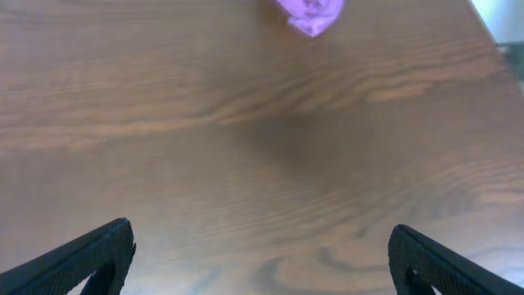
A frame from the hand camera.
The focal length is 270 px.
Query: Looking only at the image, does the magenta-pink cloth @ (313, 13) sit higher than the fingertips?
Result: yes
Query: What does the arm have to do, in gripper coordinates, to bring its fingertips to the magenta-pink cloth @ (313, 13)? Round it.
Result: right by 8 centimetres / up by 9 centimetres / forward by 38 centimetres
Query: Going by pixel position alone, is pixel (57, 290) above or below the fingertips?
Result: below
